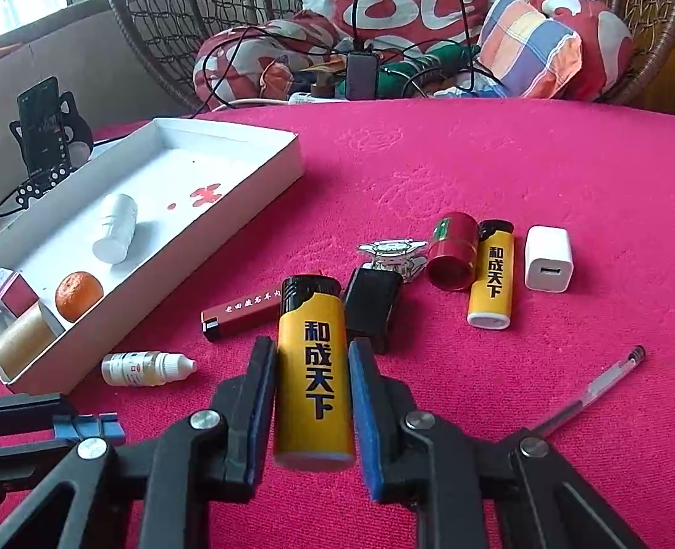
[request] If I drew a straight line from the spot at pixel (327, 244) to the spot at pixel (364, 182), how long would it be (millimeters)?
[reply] 79
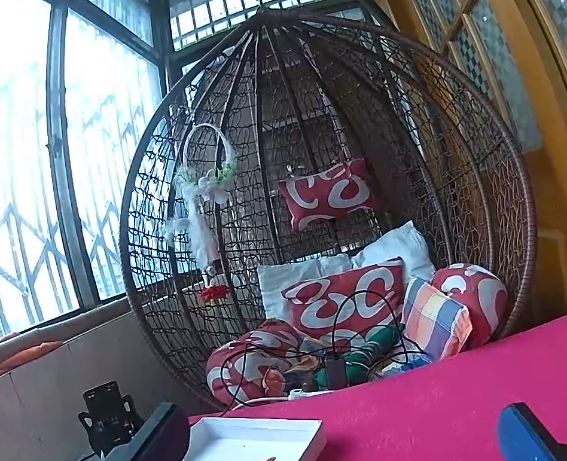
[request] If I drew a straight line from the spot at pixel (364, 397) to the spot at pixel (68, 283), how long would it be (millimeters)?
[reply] 928
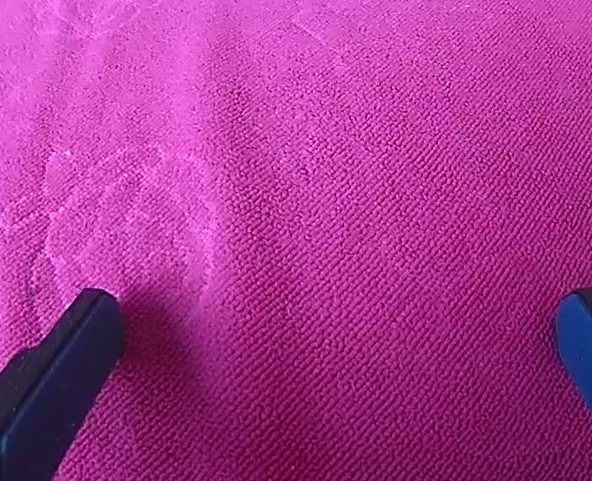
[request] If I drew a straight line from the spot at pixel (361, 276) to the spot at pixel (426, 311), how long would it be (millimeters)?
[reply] 18
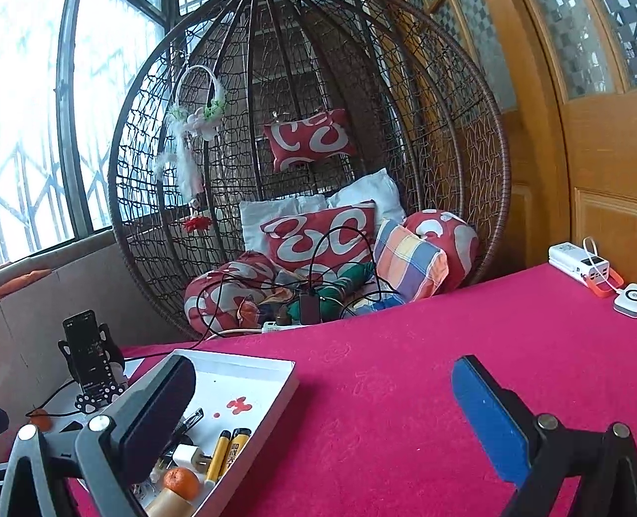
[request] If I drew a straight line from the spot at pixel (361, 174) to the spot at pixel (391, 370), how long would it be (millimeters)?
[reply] 881
